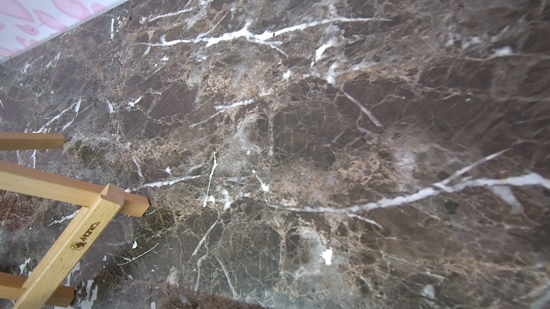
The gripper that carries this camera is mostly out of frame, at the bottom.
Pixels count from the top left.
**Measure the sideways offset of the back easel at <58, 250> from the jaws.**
21.0 cm to the left

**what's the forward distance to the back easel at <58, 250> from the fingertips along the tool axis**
9.5 cm

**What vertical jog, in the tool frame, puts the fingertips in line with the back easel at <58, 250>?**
6.7 cm down

